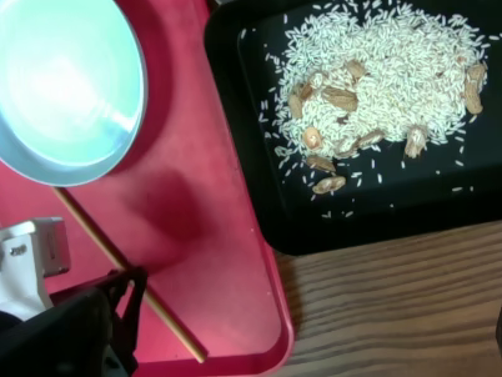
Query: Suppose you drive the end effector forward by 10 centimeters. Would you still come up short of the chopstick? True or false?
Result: true
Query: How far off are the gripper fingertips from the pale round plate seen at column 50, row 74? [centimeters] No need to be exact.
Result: 35 centimeters
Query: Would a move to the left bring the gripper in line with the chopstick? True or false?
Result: true
